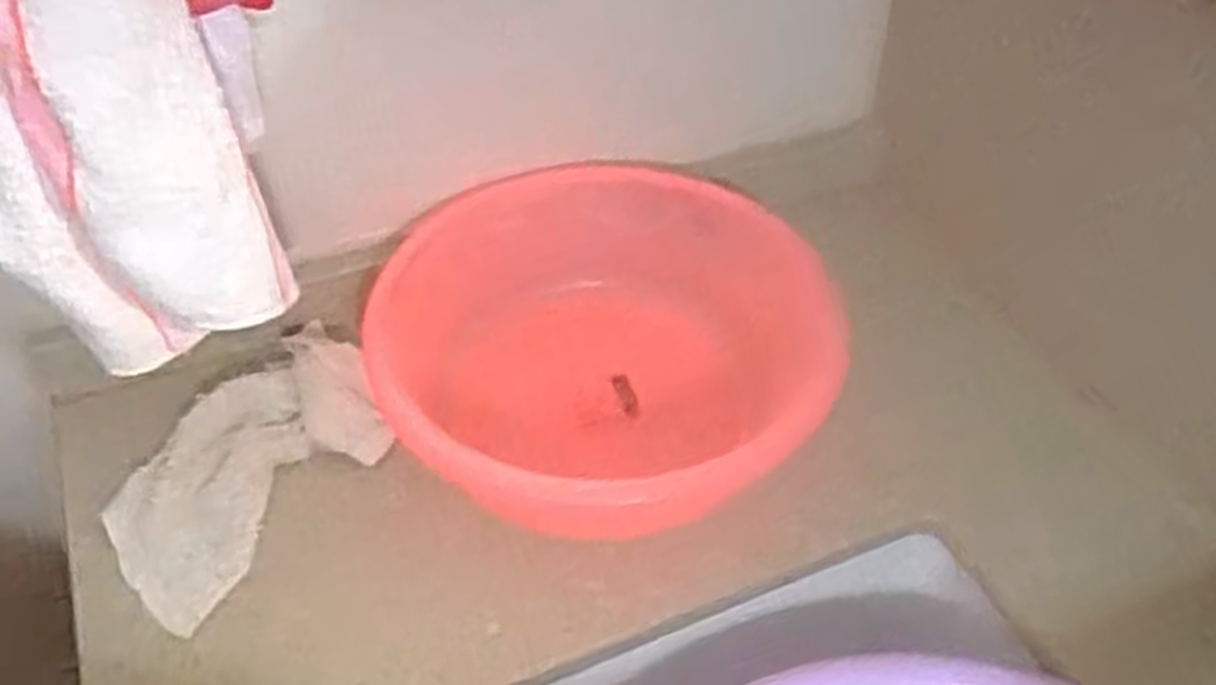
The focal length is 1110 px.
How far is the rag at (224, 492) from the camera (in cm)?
58.6
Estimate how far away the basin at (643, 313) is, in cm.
61.0
